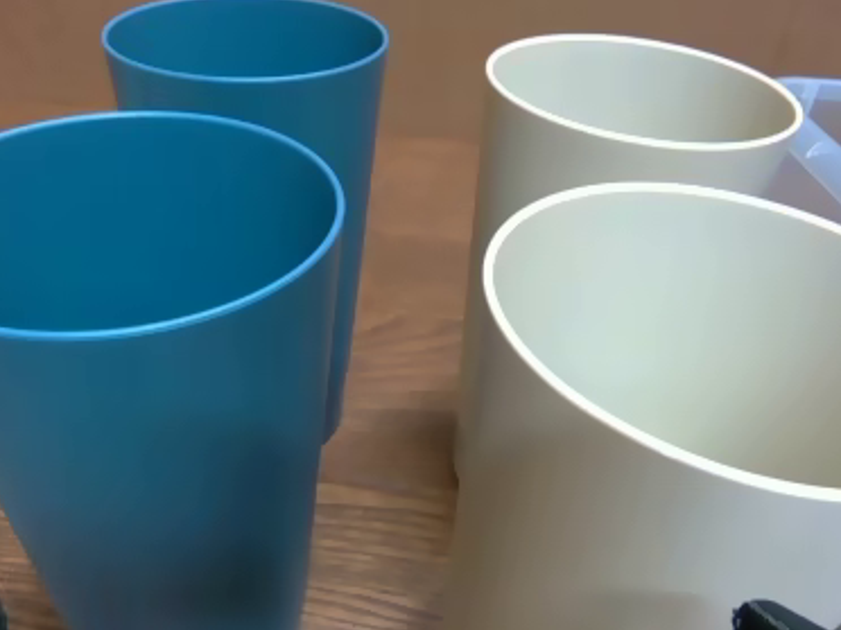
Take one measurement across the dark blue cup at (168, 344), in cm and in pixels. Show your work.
Actual size ≈ 13.5 cm
Opposite edges: (45, 122), (304, 587)
Size in pixels = sqrt((304 - 45)^2 + (587 - 122)^2) = 532 px
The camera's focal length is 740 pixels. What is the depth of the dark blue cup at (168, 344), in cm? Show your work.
Distance from the camera = focal length * actual size / size in pixels = 740 * 13.5 / 532 = 18.8 cm
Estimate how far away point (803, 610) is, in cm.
11.6
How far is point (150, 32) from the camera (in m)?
0.249
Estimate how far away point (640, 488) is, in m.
0.106
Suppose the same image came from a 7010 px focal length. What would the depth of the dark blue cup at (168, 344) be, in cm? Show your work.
Distance from the camera = focal length * actual size / size in pixels = 7010 * 13.5 / 532 = 177.9 cm
